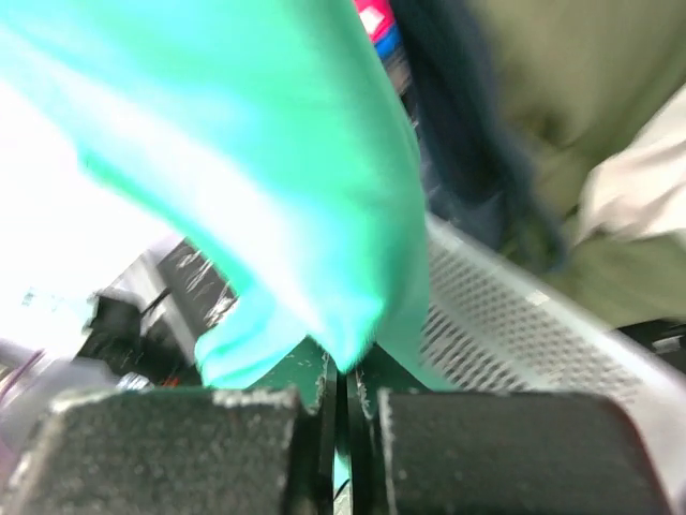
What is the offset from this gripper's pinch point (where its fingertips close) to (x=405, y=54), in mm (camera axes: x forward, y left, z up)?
(81, -34, 134)

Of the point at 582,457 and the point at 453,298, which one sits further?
the point at 453,298

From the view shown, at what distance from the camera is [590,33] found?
0.814 feet

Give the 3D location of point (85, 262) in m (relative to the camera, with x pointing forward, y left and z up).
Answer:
(0.780, 0.491, 0.000)

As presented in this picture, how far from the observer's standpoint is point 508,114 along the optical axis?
0.799 feet

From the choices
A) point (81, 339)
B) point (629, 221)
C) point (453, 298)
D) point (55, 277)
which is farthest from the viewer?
point (55, 277)

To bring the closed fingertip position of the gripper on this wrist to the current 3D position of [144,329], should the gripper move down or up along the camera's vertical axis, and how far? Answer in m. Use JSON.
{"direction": "down", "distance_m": 0.069}

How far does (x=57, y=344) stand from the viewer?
48.5 centimetres

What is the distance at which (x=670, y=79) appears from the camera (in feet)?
1.10

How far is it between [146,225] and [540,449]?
881mm

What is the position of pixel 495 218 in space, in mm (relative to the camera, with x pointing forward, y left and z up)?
(326, -115, 34)

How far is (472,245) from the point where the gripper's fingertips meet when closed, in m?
0.25

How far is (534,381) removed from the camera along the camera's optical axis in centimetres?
37.8

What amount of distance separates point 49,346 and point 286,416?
0.57 metres

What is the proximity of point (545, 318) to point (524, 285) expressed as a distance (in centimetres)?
2.8

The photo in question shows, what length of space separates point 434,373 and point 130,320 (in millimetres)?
379

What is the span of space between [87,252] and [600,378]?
0.82 m

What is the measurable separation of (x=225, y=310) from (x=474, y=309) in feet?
1.25

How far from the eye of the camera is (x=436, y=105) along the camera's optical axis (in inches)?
10.08

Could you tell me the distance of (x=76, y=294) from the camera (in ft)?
1.65

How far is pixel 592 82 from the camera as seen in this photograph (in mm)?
282

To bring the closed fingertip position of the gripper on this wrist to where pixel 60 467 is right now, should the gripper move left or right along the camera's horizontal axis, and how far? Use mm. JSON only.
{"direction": "left", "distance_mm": 19}

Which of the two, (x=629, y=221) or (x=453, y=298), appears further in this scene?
(x=453, y=298)

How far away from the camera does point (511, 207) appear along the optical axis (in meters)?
0.31

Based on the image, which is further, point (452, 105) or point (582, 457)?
point (452, 105)

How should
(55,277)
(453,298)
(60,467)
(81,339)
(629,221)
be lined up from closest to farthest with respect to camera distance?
(60,467), (629,221), (453,298), (81,339), (55,277)

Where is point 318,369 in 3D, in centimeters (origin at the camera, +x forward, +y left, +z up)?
(9.0, 0.6, -2.3)
